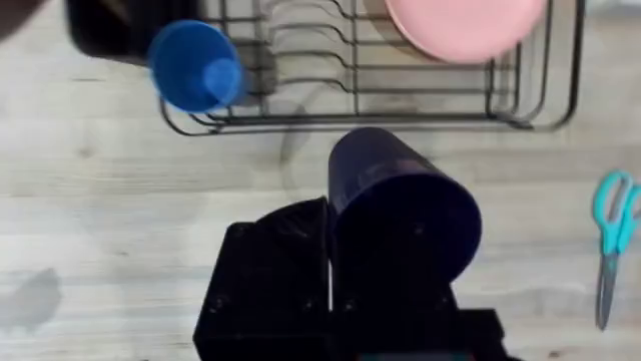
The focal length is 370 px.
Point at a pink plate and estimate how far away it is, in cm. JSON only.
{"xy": [464, 30], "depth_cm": 40.7}
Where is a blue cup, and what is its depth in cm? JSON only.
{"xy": [194, 61], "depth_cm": 37.6}
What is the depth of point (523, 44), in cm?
43.9
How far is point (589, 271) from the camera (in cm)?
49.1
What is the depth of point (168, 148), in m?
0.44
